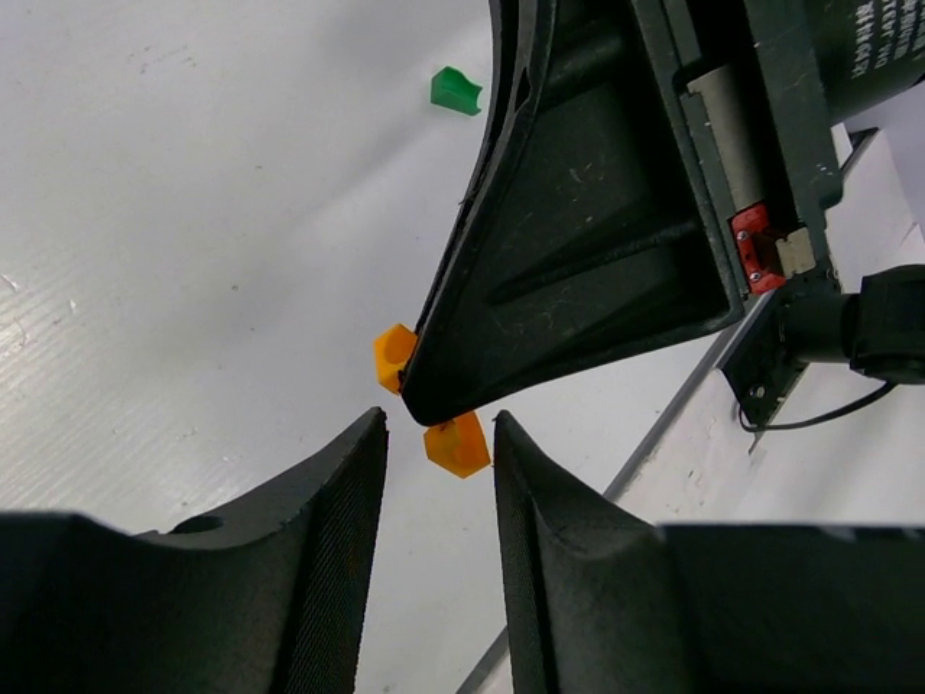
Quick one: fingertip distance to the orange-yellow lego at [458, 446]?
Answer: 0.9 centimetres.
